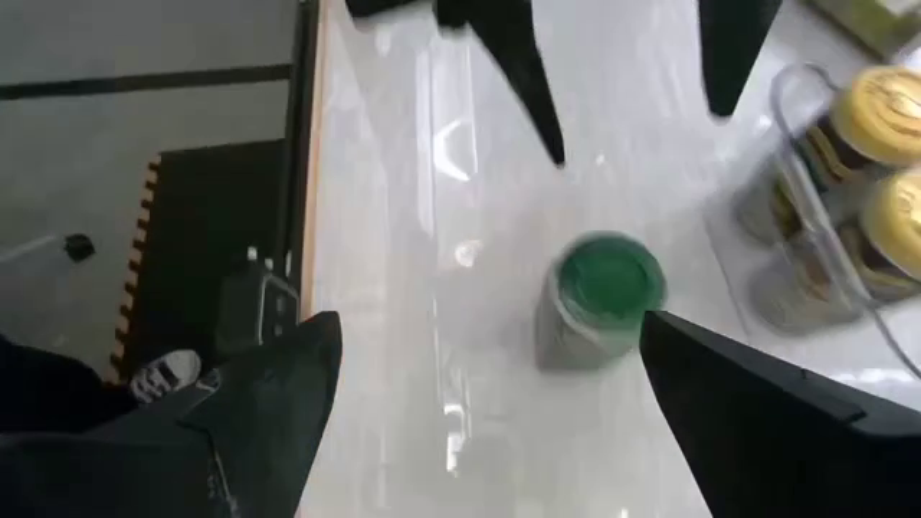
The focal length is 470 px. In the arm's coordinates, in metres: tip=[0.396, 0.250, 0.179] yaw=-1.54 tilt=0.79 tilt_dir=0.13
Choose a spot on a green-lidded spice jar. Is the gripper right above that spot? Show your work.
Green-lidded spice jar: at (606, 279)
Spot straight below the gripper: (508, 420)
Gap right in the picture ≈ 0.042 m
Gap up in the picture ≈ 0.044 m
Picture right, in the arm's axes = (cos(yaw), sin(yaw)) = (cos(-1.54), sin(-1.54)) = (0.031, -1.000)
Picture up, in the arm's axes = (-sin(yaw), cos(yaw)) = (1.000, 0.031)
Move = gap right · picture right + gap up · picture up = 0.042 · (0.031, -1.000) + 0.044 · (1.000, 0.031) = (0.045, -0.041) m
Target = tip + move = (0.396, 0.250) + (0.045, -0.041) = (0.441, 0.209) m
Length of the move = √(0.045² + (-0.041)²) = 0.061 m
Lined up (within 0.02 m)? 0.061 ≥ 0.02, so no
